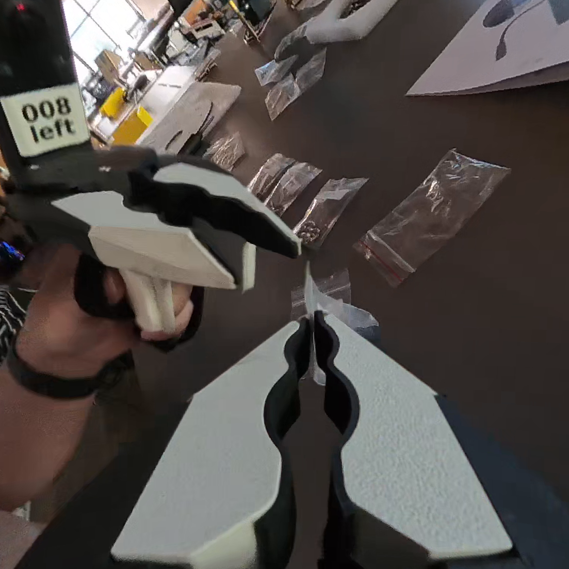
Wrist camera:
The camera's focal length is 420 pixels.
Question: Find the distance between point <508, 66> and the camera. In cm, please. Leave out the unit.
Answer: 24.1

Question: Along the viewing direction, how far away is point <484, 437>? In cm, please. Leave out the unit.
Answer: 7.8

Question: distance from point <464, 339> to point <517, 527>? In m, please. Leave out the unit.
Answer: 0.111

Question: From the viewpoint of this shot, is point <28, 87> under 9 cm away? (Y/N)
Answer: N

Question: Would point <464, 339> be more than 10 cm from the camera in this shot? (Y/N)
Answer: Y

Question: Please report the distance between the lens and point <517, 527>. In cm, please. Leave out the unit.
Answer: 5.9

